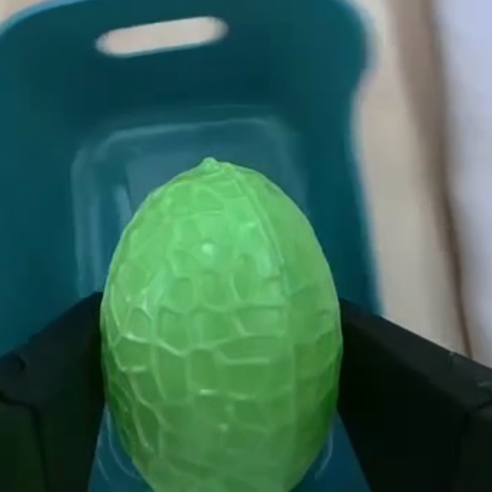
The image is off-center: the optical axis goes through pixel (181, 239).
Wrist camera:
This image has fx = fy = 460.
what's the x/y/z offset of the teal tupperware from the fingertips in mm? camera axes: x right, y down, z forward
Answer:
(-57, -40, 21)
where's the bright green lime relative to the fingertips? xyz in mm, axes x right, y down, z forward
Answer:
(-4, -5, -36)
